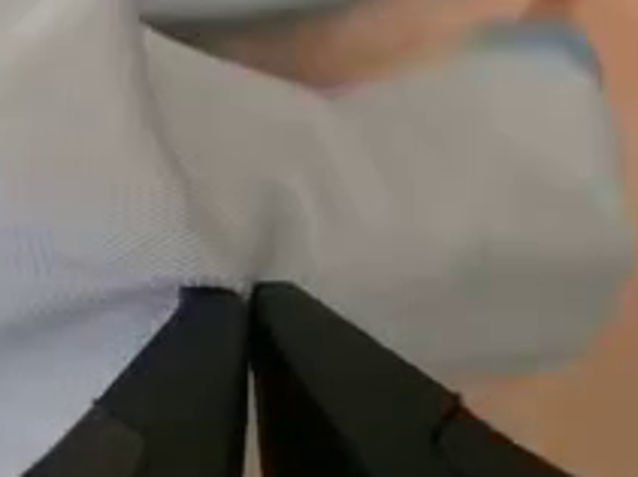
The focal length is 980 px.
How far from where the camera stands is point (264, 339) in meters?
0.09

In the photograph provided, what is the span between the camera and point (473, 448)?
72 mm

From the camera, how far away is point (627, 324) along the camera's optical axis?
0.22 metres

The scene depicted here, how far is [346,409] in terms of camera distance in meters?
0.08

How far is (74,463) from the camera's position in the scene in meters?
0.07

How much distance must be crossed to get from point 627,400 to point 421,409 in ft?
0.52

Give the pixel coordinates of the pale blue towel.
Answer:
[213, 240]

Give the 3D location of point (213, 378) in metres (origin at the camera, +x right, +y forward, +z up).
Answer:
(-0.009, 0.080, -0.011)

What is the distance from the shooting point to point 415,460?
0.226 feet

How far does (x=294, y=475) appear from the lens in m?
0.09

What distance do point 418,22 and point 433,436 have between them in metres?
0.14

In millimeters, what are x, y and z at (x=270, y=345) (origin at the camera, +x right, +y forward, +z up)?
(-5, 91, -10)

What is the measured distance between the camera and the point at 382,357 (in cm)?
8.7
